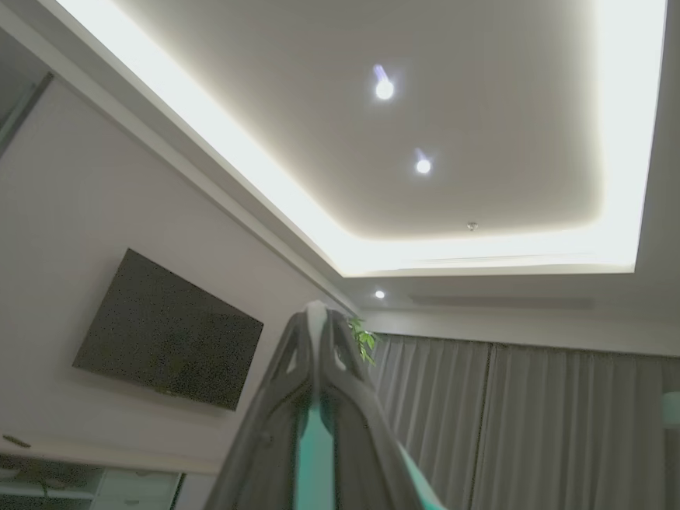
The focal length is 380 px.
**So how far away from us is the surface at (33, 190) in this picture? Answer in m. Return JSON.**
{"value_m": 1.82}

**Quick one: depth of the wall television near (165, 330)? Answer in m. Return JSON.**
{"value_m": 2.24}

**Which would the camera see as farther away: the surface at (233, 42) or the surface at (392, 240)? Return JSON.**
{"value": "surface at (392, 240)"}

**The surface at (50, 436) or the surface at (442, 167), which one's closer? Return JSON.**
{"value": "surface at (50, 436)"}

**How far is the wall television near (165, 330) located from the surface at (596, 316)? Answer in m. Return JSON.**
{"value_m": 3.28}

